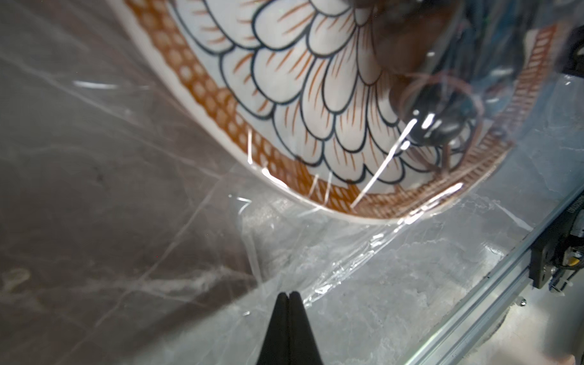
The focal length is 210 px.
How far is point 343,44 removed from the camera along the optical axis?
9.1 centimetres

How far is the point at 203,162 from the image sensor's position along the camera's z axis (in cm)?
8.5

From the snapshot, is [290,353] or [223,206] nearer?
[290,353]

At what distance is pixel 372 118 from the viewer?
10.2 centimetres

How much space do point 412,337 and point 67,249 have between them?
231mm

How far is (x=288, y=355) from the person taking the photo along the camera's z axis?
6.3cm

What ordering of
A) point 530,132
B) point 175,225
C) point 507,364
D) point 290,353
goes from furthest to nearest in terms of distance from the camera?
point 507,364
point 530,132
point 175,225
point 290,353

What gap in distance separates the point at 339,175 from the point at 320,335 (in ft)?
0.346

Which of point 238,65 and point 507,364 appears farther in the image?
point 507,364

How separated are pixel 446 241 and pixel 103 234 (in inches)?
8.53

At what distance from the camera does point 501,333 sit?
10.45 inches

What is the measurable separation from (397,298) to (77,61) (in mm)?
208

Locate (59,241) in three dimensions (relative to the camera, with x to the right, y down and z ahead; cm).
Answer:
(-7.8, 1.8, 7.1)

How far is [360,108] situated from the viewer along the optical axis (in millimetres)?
99

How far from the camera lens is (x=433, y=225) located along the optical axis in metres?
0.162

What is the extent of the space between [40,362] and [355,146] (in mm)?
140

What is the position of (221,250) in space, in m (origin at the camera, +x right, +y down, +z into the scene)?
(-0.031, 0.028, 0.095)

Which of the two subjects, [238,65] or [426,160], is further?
[426,160]

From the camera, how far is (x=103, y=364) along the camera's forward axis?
0.278 feet

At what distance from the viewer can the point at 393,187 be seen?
91 mm

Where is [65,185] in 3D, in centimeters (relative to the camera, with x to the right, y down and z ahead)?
(-7.3, 0.1, 6.9)

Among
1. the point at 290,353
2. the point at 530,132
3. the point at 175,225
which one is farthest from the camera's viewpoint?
the point at 530,132

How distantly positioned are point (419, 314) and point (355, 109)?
175mm
